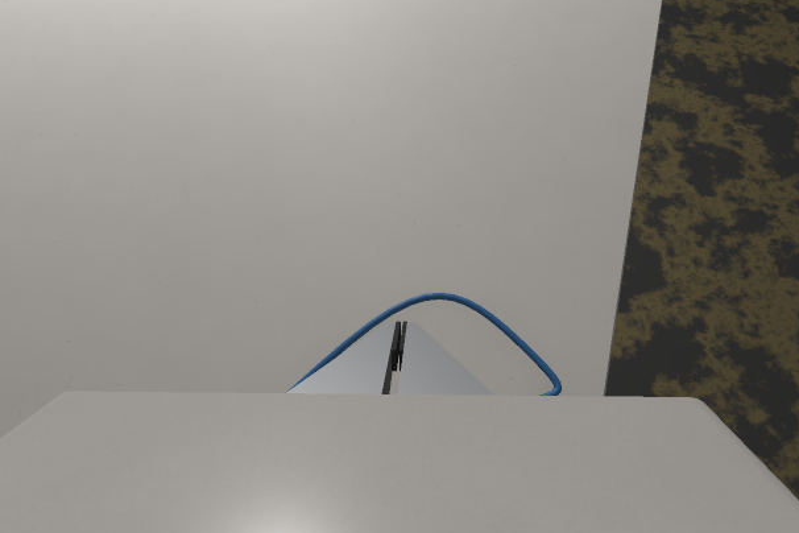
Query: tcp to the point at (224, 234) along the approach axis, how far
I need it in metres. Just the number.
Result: 0.308
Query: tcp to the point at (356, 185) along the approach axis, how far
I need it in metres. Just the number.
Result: 0.348
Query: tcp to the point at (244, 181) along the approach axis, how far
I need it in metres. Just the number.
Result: 0.361
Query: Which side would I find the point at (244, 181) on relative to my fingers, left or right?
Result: left
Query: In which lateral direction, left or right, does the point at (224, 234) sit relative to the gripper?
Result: left
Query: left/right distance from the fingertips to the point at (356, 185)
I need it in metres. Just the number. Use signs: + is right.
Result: -0.073
